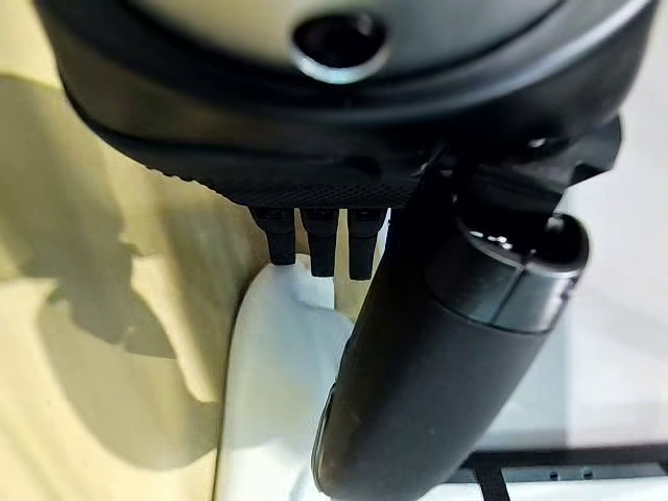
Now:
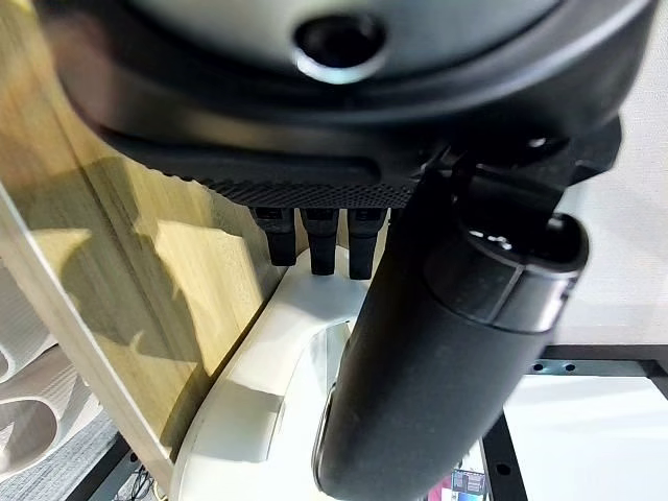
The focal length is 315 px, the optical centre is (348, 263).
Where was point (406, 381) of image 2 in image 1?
on the gripper
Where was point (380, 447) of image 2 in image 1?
on the gripper
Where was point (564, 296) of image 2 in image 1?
on the gripper
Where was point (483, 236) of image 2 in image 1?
on the gripper
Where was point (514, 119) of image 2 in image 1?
on the gripper
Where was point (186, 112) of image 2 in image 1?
on the gripper
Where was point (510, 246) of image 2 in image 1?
on the gripper
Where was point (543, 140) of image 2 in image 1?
on the gripper
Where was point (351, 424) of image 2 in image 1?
on the gripper
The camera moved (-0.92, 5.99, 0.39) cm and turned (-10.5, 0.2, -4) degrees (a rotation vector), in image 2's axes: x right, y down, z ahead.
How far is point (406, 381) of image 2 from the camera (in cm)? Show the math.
Match in image 1: it moves with the camera, so can't triangulate
Estimated depth ≈ 6.2 cm
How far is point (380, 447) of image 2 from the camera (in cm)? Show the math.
Match in image 1: it moves with the camera, so can't triangulate
Estimated depth ≈ 7.3 cm
